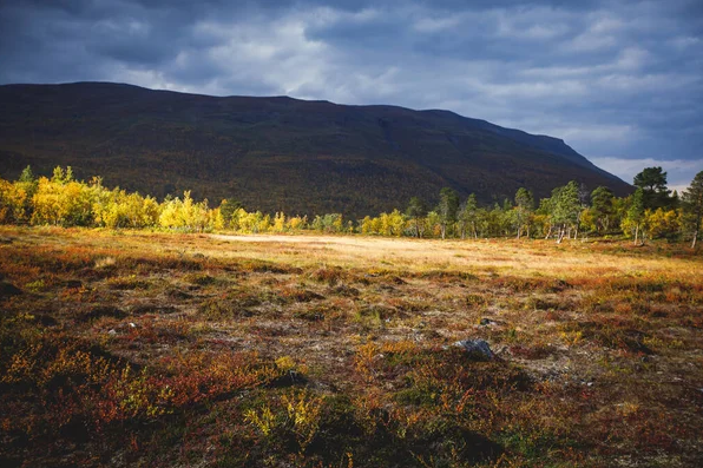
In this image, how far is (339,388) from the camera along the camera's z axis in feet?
24.6

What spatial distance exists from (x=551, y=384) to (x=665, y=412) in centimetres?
205

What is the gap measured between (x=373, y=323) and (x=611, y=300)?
1416cm

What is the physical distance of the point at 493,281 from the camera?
2332 centimetres

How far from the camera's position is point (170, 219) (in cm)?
7917

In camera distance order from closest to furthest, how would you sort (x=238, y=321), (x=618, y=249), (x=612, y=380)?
(x=612, y=380) → (x=238, y=321) → (x=618, y=249)

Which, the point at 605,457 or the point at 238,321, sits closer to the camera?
the point at 605,457

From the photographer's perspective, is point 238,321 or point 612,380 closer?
point 612,380

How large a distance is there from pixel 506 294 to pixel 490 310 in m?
4.87

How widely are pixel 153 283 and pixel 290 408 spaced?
1479 cm

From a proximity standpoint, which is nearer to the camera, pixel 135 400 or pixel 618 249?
pixel 135 400

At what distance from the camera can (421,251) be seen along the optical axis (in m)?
47.9

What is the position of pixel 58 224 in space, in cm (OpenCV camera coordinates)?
(-5786, -177, 6599)

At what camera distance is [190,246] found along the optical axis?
3912 cm

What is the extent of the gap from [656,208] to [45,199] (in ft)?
426

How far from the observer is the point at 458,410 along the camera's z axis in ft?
21.7

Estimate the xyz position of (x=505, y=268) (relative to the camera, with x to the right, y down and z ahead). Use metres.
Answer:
(14.21, 3.20, 31.01)

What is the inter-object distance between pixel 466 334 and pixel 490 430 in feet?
21.1

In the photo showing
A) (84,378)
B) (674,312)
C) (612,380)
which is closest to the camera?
(84,378)

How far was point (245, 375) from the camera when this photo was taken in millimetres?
7357

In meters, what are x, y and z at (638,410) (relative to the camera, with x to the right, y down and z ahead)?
(5.88, 3.63, 6.87)

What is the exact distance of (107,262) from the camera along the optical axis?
1977 centimetres

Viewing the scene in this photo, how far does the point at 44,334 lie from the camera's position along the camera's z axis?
8363 millimetres
